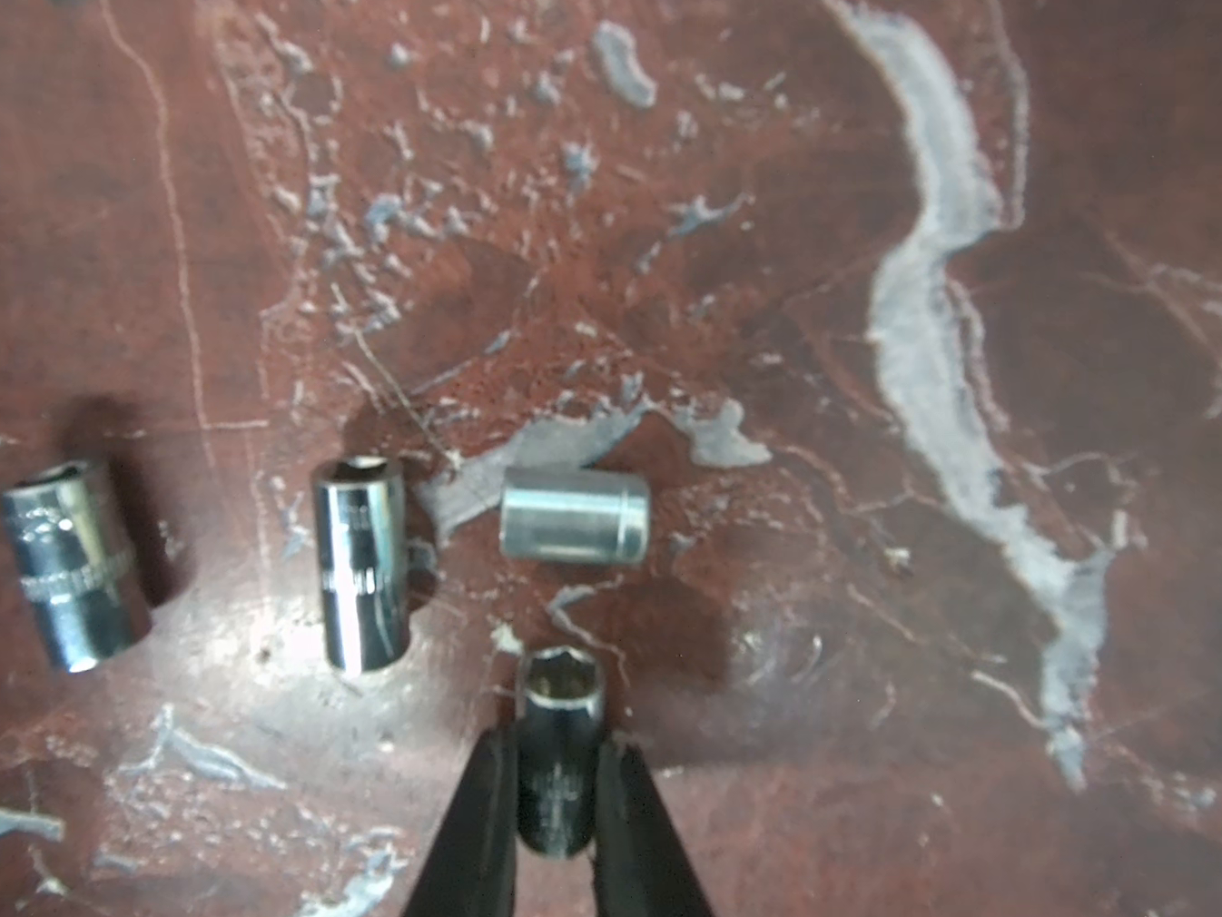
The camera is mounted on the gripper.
Find a socket. Give the pixel, then the depth in cm. (557, 765), 9 cm
Point to the tabletop. (731, 158)
Find any loose sockets and give the pixel. (363, 564)
